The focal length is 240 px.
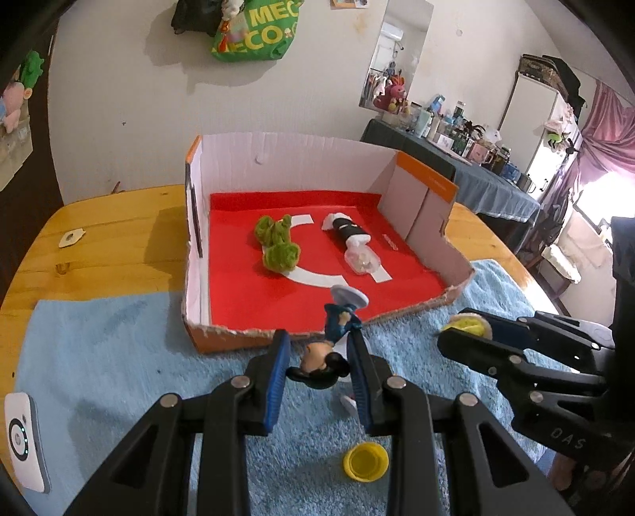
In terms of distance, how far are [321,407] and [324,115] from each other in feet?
4.291

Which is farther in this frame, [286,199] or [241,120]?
[241,120]

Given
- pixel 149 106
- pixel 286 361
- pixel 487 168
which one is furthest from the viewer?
pixel 487 168

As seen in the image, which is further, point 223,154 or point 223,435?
point 223,154

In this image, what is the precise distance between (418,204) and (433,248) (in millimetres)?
65

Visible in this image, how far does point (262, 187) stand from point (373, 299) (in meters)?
0.199

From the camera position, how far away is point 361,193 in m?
0.353

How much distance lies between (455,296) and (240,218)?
274mm

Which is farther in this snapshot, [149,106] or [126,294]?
[149,106]

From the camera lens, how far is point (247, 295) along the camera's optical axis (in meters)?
0.214

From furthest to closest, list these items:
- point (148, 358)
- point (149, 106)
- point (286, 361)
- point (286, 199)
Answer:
point (149, 106)
point (286, 199)
point (148, 358)
point (286, 361)

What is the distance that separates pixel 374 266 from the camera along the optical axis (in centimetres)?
26.6

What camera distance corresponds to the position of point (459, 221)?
0.465 metres

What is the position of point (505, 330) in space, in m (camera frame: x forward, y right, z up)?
(0.117, 0.118, -0.035)

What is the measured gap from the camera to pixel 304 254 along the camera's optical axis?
0.892 feet

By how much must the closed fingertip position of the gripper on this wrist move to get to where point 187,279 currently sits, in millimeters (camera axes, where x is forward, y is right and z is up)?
(25, -92, 32)

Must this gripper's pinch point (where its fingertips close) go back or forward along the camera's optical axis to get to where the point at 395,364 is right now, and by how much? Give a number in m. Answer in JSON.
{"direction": "forward", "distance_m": 0.062}

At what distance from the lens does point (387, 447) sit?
143 millimetres

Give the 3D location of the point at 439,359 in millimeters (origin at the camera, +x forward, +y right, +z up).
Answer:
(204, 118, -81)

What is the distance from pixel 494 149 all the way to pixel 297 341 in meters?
1.707

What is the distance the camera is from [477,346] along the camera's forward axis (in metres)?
0.105

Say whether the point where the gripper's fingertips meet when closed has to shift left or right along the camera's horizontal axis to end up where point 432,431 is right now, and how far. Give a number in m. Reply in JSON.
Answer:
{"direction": "right", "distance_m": 0.032}

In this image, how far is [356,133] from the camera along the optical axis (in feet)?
3.963

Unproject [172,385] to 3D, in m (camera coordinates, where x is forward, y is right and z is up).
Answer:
(0.144, -0.109, -0.082)

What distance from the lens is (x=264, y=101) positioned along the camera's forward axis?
3.056 ft

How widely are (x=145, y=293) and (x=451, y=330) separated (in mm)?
251

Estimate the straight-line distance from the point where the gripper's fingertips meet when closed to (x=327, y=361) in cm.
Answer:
3.0
